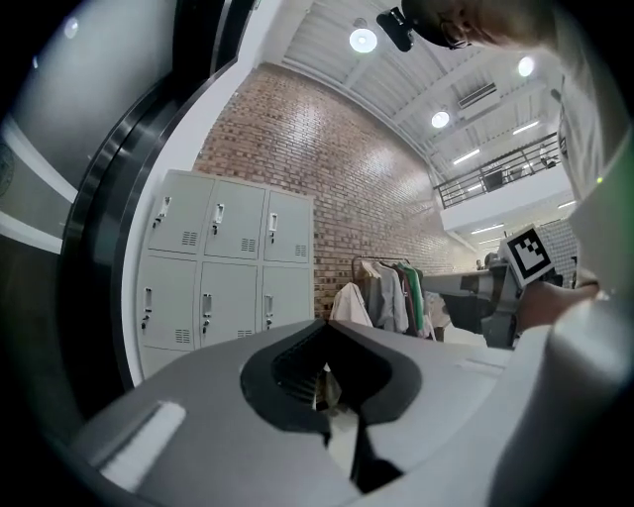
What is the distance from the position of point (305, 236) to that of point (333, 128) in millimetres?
1792

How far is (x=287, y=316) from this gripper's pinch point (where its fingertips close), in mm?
665

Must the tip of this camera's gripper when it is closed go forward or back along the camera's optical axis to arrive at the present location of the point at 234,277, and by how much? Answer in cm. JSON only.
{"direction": "forward", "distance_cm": 49.4}

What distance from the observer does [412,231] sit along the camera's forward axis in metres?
2.131

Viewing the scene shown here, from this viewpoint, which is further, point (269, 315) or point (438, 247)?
point (438, 247)

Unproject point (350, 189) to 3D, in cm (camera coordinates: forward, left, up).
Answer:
(157.9, -34.2, 66.8)

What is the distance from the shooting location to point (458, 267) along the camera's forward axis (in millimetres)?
3160

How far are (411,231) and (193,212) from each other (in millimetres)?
2540

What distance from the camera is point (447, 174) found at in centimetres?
332.3

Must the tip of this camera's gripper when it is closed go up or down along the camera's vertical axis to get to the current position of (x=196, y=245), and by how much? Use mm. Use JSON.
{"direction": "up", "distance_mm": 73}

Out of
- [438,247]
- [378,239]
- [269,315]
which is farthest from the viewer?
[438,247]

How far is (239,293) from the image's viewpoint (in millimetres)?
602

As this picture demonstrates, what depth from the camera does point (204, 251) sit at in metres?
0.555

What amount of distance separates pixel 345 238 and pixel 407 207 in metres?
1.500

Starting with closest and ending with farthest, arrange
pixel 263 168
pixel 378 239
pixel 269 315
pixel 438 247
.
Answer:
1. pixel 269 315
2. pixel 263 168
3. pixel 378 239
4. pixel 438 247

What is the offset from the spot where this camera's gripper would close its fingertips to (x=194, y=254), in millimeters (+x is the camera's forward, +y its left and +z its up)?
(419, 539, 30)

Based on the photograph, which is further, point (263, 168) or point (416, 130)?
point (416, 130)

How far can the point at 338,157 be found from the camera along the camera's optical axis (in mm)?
1587

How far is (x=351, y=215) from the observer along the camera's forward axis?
1.521 m

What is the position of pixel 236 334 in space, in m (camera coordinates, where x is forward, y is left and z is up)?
(0.557, 0.366, -0.374)

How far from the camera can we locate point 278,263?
0.716 m

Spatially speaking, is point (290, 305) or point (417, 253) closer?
point (290, 305)

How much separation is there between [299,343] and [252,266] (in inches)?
25.57

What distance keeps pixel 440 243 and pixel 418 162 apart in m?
1.992

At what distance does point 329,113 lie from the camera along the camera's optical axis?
67.14 inches

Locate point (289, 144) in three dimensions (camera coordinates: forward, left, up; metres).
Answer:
(1.303, 0.297, 1.060)

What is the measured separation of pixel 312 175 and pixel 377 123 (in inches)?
96.60
